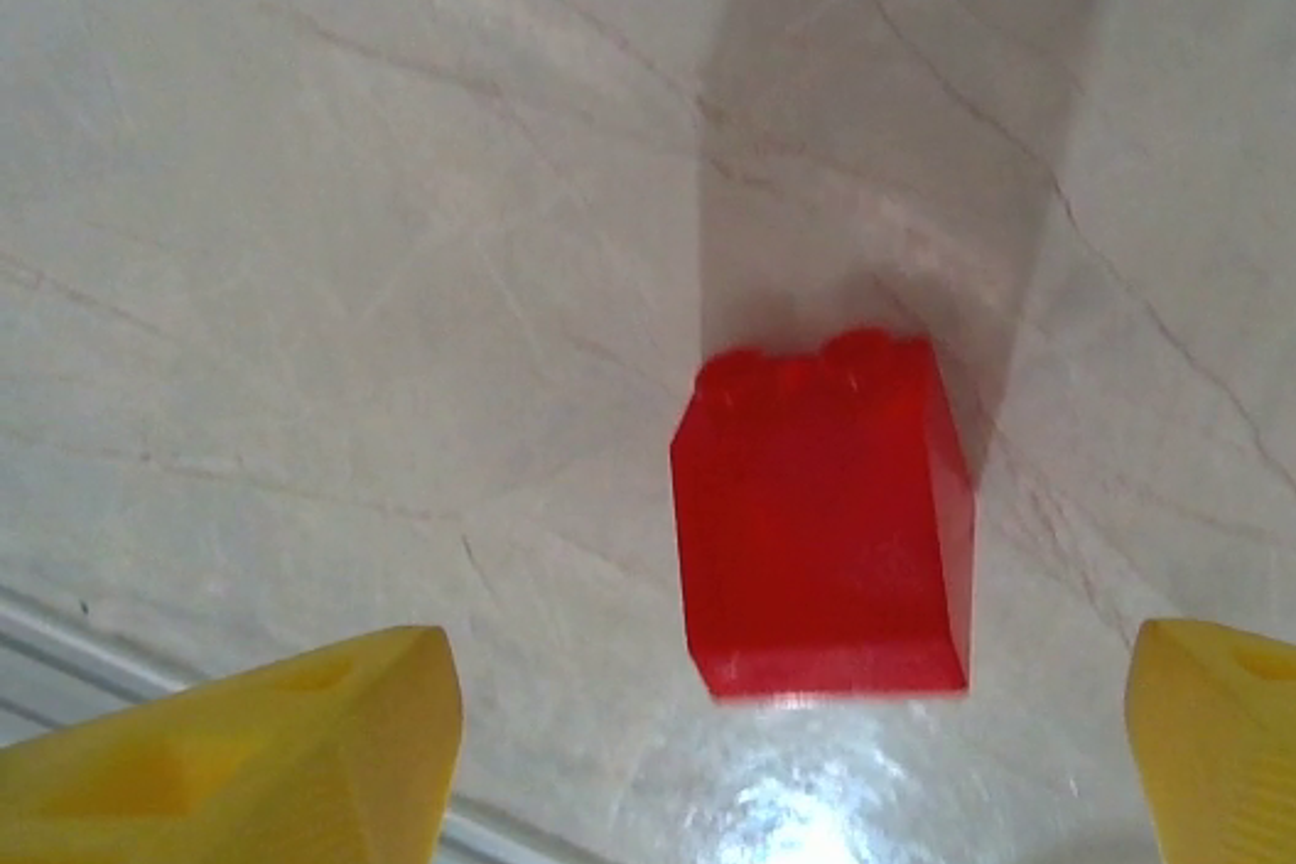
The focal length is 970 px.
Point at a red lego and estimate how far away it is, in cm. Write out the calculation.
Pixel: (825, 514)
Edge pixels: (817, 351), (829, 692)
Apparent size = sqrt((829 - 817)**2 + (692 - 351)**2) = 341 px
Real size ~ 4.0 cm
Depth = focal length * real size / apparent size = 970 * 4.0 / 341 = 11.4 cm
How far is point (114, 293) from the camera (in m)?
0.145
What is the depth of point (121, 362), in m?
0.153
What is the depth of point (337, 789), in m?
0.070
